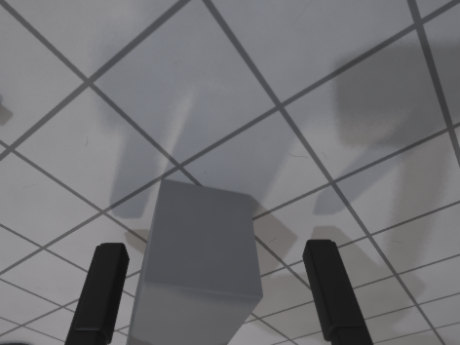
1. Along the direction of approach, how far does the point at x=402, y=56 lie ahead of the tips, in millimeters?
14 mm
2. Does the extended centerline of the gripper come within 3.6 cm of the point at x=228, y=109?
no
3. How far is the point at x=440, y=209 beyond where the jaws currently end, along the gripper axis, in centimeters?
1.4 cm
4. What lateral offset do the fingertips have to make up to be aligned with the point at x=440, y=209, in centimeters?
right by 10.0 cm
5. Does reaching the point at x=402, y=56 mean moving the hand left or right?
right
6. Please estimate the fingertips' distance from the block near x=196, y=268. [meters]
0.035 m
